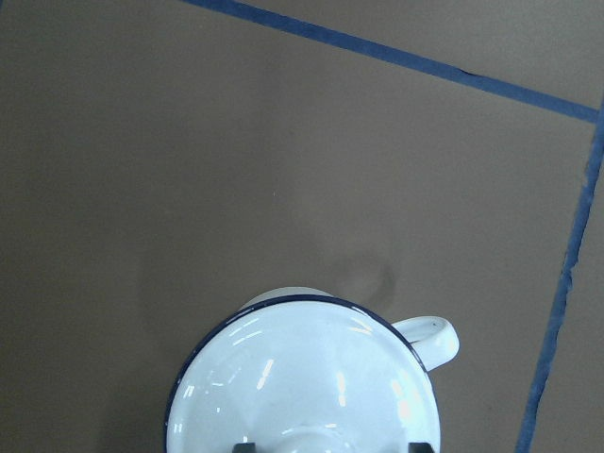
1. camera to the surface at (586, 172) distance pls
28.5cm
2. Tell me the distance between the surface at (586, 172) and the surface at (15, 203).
36.1cm
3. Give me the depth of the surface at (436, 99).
28.1cm
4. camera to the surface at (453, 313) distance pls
27.9cm
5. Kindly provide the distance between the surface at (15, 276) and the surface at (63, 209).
4.9cm
